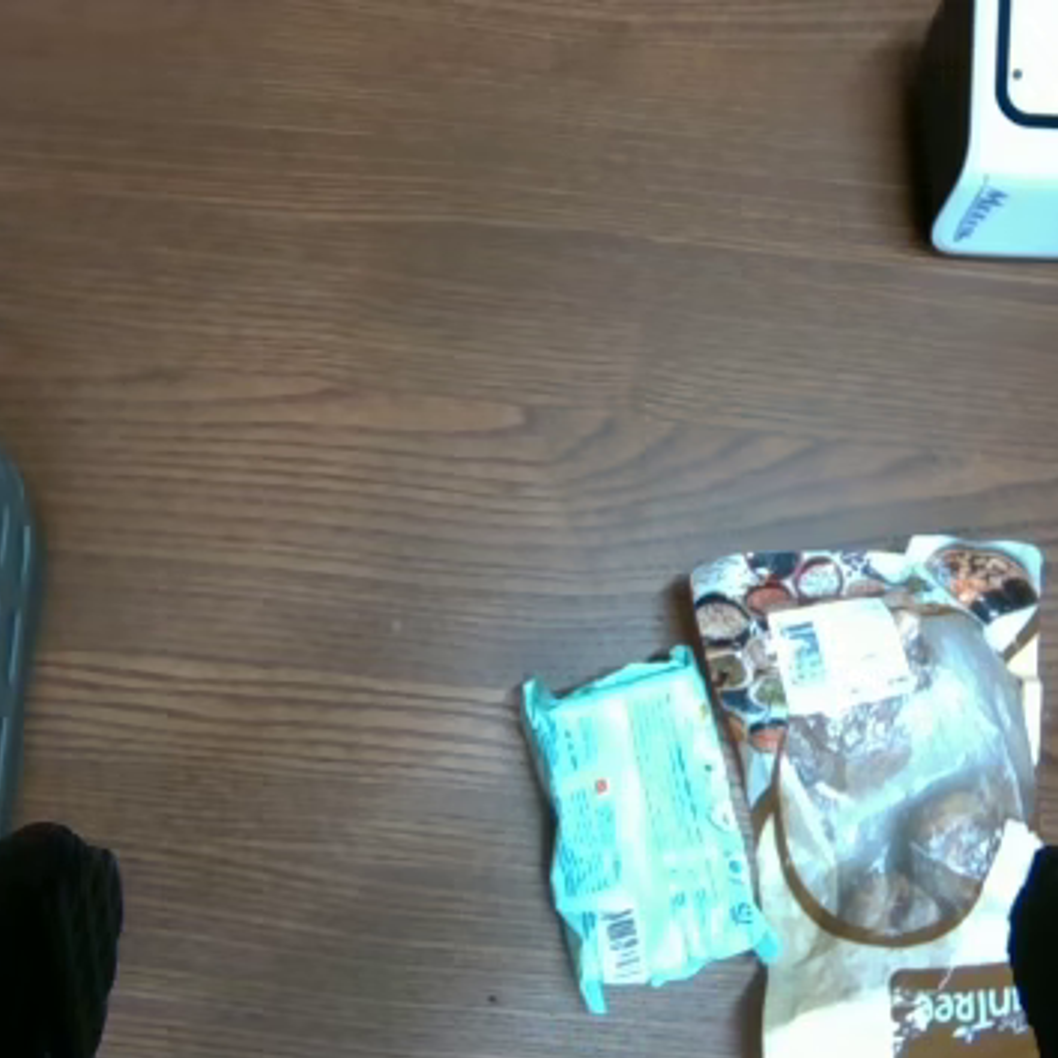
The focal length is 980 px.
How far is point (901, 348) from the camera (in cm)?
44.8
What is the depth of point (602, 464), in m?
0.422
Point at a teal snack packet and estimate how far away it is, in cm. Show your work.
Location: (653, 895)
Opposite edges: (599, 682), (679, 979)
Span in the image = √((679 - 599)² + (979 - 682)²) = 308 px
True span ≈ 11.3 cm
Depth = focal length · true span / span in the image = 980 · 11.3 / 308 = 36.0 cm
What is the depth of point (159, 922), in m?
0.365
